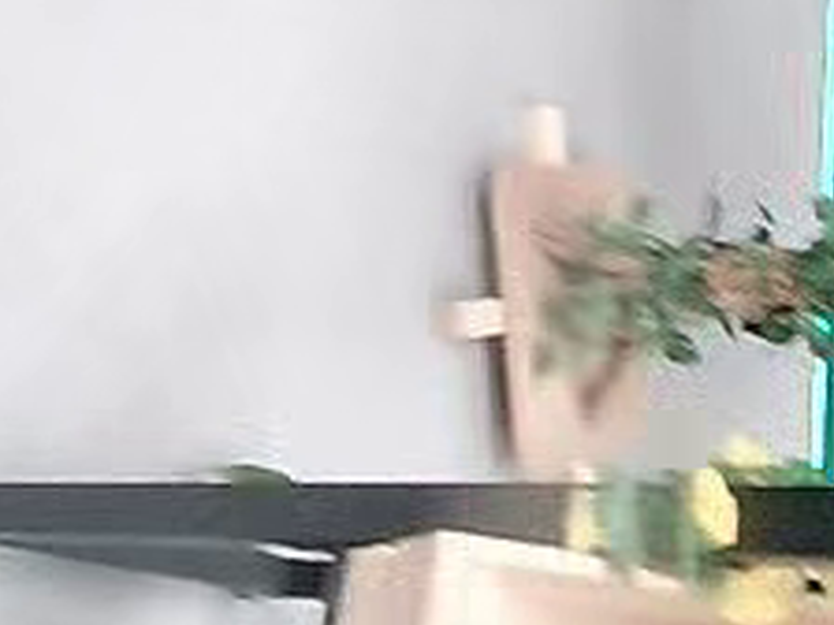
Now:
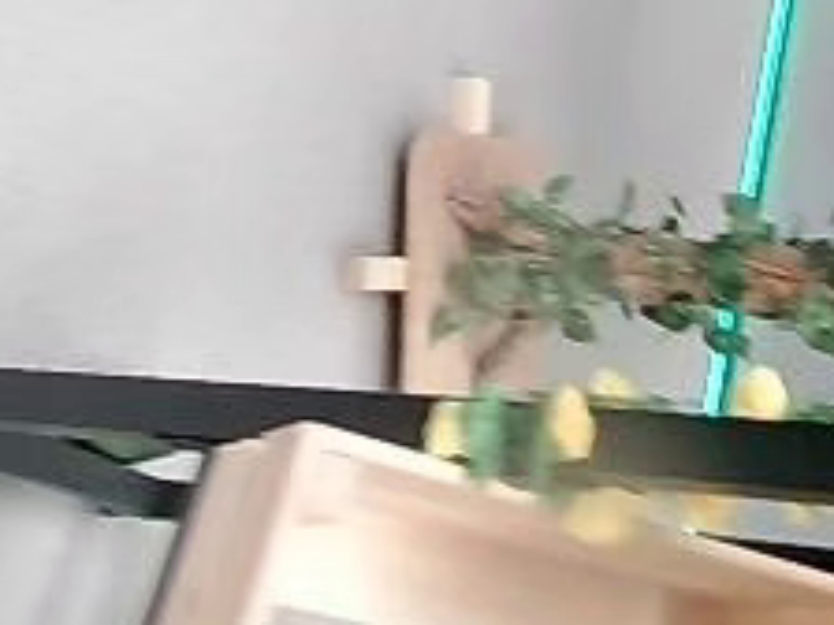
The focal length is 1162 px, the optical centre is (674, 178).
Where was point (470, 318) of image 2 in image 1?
[572, 351]
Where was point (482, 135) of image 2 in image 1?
[559, 165]
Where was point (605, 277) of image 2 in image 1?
[702, 296]
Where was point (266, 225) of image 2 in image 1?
[360, 283]
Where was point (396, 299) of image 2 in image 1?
[497, 342]
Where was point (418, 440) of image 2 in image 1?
[558, 537]
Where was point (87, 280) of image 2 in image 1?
[195, 365]
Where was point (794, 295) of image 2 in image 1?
out of view
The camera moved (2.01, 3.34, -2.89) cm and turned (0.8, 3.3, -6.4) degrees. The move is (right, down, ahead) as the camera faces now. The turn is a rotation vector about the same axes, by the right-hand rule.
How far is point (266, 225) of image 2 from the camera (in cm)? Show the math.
Match in image 1: (360, 283)
Lens distortion: small
With the camera's turn undone = (360, 283) rotated by (-0.8, -3.3, 6.4) degrees = (276, 261)
Shift in y = 261 − 225 = 36 px
Pixels from centre = 261 − 178 = 83 px
Depth = (focal length × move down − pixels from centre × move ahead) / shift = (1162 × 3.34 − 83 × (-2.89)) / 36 = (3881.08 − (-239.87)) / 36 = 4120.95 / 36 = 114.5 cm
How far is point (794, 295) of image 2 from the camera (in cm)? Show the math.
Match in image 1: out of view, so can't triangulate
Depth by eye ≈ 115.0 cm
